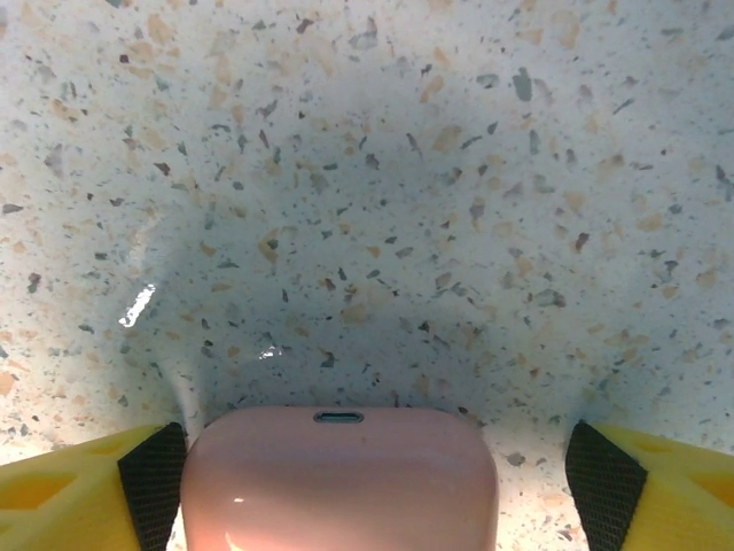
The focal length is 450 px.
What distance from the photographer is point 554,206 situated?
3.14 inches

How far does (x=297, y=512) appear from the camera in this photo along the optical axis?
0.247 ft

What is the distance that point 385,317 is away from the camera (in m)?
0.09

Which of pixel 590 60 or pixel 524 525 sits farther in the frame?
pixel 524 525

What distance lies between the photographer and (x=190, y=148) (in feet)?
0.26

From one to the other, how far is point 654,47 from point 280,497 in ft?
0.32

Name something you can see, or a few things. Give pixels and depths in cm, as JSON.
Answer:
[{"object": "pink case", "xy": [338, 482], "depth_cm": 7.6}]

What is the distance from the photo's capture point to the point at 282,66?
2.91 inches

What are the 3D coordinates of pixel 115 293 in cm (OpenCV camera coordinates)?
(-4.9, 0.3, 8.6)

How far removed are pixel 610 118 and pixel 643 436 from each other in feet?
0.19

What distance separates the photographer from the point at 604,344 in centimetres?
8.7

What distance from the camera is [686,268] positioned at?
82mm

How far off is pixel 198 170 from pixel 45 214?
0.100 ft

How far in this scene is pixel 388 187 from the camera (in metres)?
0.08

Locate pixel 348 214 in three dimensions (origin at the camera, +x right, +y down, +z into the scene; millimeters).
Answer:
(-4, -12, 81)

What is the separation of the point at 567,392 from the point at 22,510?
0.304ft
